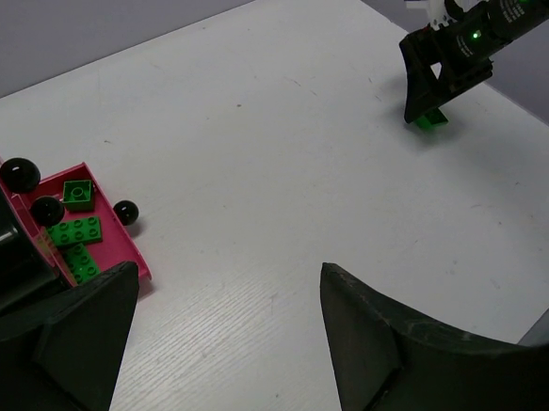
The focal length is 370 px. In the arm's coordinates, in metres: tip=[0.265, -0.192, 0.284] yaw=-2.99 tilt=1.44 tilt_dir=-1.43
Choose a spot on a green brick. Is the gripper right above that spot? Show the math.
Green brick: at (79, 230)
Spot straight below the gripper: (218, 383)
Offset right in the image ≈ -0.168 m
Offset up in the image ≈ 0.157 m
Image right, in the arm's axes = (cos(yaw), sin(yaw)) = (cos(-2.99), sin(-2.99)) = (-0.989, -0.151)
Image up, in the arm's axes = (-sin(yaw), cos(yaw)) = (0.151, -0.989)
Move = offset right × image right + offset up × image up = -0.168 × (-0.989, -0.151) + 0.157 × (0.151, -0.989) = (0.190, -0.130) m
Goal = tip + move = (0.265, -0.192) + (0.190, -0.130) = (0.455, -0.322) m
Length of the move = √(0.190² + (-0.130)²) = 0.230 m
Lined up (within 0.02 m)? 0.230 ≥ 0.02, so no
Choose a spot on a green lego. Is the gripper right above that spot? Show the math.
Green lego: at (79, 199)
Spot straight below the gripper: (218, 383)
Offset right in the image ≈ -0.177 m
Offset up in the image ≈ 0.199 m
Image right, in the arm's axes = (cos(yaw), sin(yaw)) = (cos(-2.99), sin(-2.99)) = (-0.989, -0.151)
Image up, in the arm's axes = (-sin(yaw), cos(yaw)) = (0.151, -0.989)
Move = offset right × image right + offset up × image up = -0.177 × (-0.989, -0.151) + 0.199 × (0.151, -0.989) = (0.205, -0.170) m
Goal = tip + move = (0.265, -0.192) + (0.205, -0.170) = (0.470, -0.362) m
Length of the move = √(0.205² + (-0.170)²) = 0.266 m
Lined up (within 0.02 m)? 0.266 ≥ 0.02, so no
